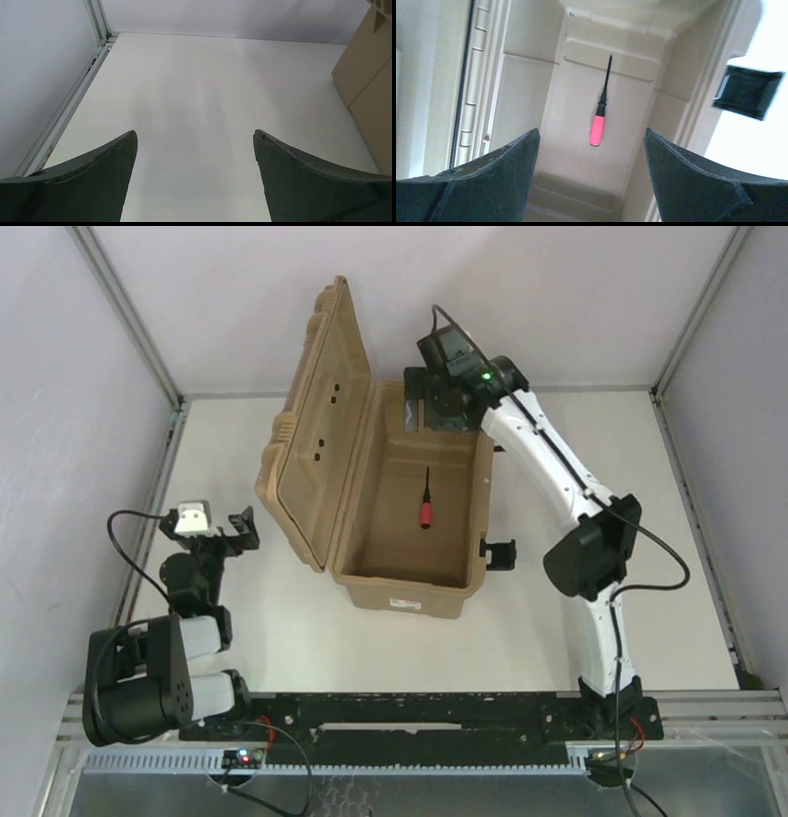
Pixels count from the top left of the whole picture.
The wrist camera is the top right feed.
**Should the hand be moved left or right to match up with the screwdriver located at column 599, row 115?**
right

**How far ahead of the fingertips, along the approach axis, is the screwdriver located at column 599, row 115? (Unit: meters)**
approx. 0.140 m

